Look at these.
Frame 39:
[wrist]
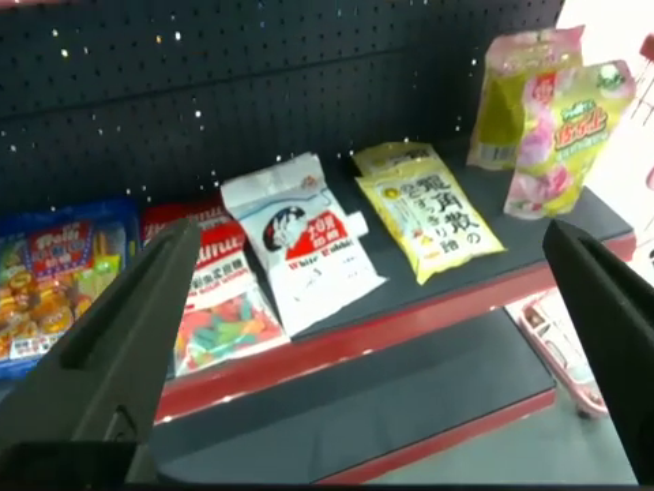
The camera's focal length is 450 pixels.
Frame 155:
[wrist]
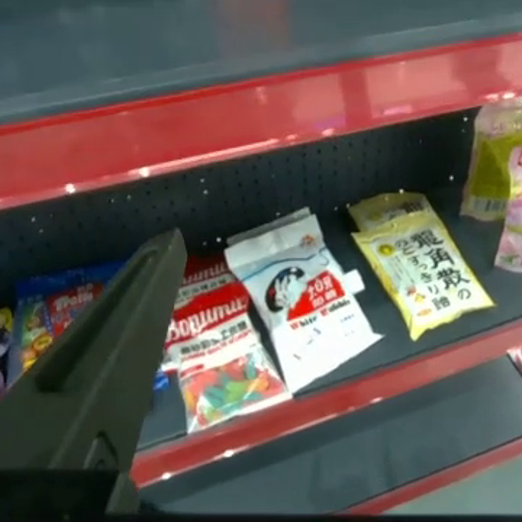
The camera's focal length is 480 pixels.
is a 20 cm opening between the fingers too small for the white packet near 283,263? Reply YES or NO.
NO.
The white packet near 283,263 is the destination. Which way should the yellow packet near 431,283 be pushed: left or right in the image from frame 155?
left
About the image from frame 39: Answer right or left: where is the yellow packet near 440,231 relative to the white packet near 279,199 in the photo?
right
